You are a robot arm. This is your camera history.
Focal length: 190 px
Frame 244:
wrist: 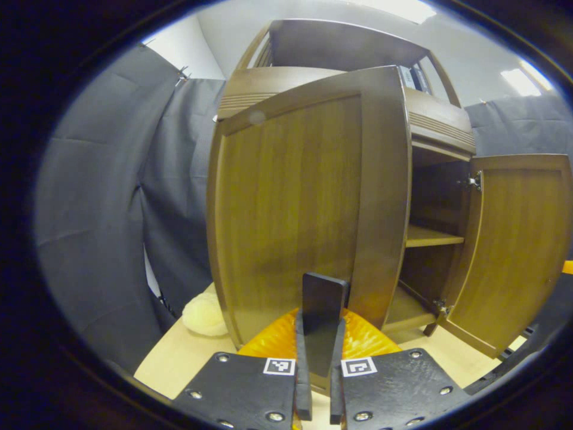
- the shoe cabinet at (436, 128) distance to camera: 11in
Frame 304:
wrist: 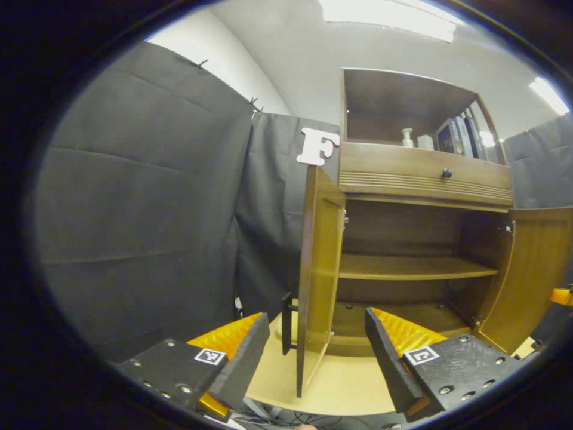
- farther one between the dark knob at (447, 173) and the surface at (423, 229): the surface at (423, 229)
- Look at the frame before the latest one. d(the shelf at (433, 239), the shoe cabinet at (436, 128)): 11in
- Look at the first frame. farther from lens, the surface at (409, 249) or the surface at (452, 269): the surface at (409, 249)
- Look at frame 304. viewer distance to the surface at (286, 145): 50in
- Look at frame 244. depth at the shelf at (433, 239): 13in
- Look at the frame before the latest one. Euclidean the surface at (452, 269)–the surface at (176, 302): 51in
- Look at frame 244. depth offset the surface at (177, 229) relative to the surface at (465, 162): 22in
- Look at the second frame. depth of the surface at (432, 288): 28in
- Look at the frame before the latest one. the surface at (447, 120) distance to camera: 11in
